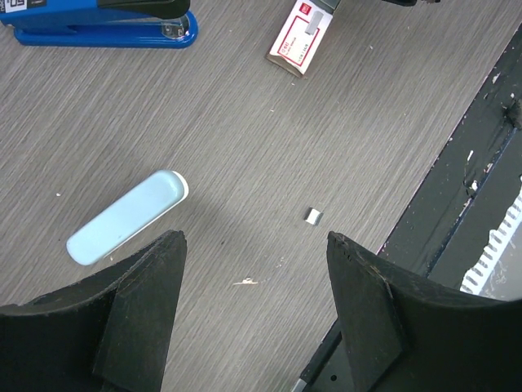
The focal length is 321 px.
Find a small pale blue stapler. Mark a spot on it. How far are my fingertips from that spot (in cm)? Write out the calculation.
Where the fingertips would meet: pixel (254, 237), depth ≈ 14.9 cm
Small pale blue stapler: pixel (126, 218), depth ≈ 24.4 cm
Ahead = object depth − fingertip depth = 24.4 − 14.9 = 9.5 cm
Right of the fingertips ≈ -10.0 cm
Down from the fingertips ≈ -0.2 cm
Distance = √(ahead² + right² + down²) = √(9.5² + (-10.0)² + (-0.2)²) = 13.8 cm
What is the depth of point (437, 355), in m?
0.060
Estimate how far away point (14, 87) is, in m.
0.275
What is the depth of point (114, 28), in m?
0.280
